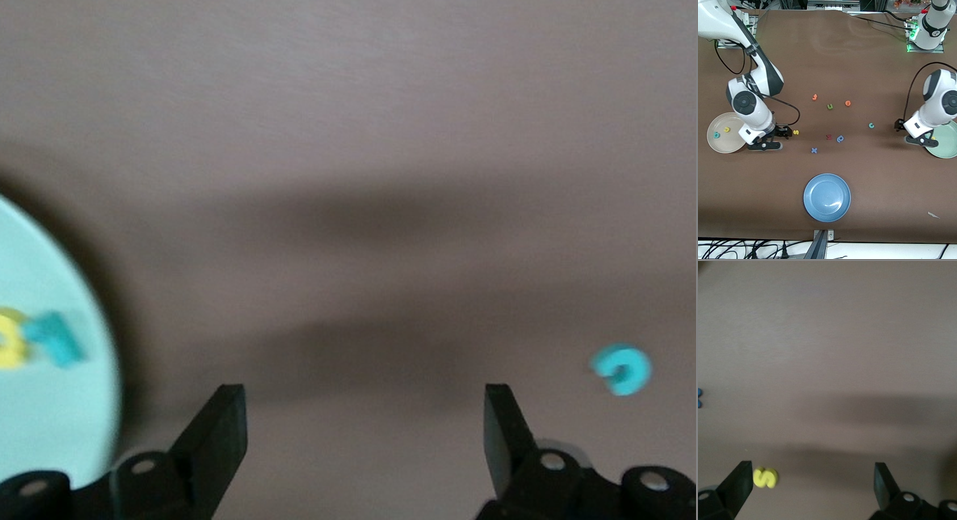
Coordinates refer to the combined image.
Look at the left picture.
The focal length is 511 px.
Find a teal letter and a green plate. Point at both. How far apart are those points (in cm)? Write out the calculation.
Teal letter: at (59, 335), depth ≈ 21.5 cm
Green plate: at (37, 416), depth ≈ 22.2 cm
Difference across the image ≈ 4.1 cm
Depth difference = 22.2 − 21.5 = 0.7 cm
Straight-line distance = √(difference across the image² + depth difference²) = √(4.1² + 0.7²) = 4.2 cm
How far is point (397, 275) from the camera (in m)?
0.236
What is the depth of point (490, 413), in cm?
14.0
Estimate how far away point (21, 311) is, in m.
0.215
